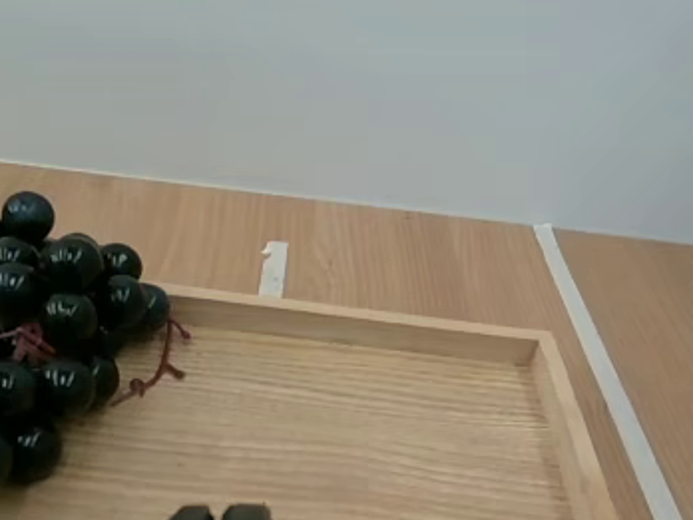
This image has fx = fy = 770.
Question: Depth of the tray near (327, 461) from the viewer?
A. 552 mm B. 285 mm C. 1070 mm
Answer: B.

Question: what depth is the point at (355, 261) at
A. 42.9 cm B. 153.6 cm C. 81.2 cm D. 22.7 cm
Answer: A.

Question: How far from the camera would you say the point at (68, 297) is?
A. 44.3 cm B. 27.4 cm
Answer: B.

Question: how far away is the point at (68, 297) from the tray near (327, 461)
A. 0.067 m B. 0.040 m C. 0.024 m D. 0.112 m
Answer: D.

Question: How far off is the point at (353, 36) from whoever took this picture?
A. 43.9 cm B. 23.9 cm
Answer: A.

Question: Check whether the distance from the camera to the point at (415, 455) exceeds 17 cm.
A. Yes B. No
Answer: A.

